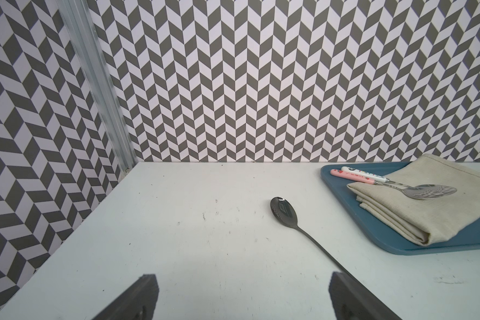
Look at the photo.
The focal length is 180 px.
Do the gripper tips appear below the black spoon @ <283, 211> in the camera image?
yes

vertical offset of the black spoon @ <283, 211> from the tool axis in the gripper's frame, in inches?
down: 3.7 inches

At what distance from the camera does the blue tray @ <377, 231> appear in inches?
10.3 inches

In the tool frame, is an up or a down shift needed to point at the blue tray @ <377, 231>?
down

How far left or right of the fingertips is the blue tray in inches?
right: 8.3 inches

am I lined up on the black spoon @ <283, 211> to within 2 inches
no

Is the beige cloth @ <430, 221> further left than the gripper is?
no

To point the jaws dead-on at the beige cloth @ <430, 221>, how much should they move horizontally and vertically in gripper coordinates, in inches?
right: 10.9 inches and down: 3.3 inches

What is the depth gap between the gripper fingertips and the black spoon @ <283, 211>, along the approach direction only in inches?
6.6 inches

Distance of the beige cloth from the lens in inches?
10.0 inches

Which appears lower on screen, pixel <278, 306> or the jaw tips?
pixel <278, 306>

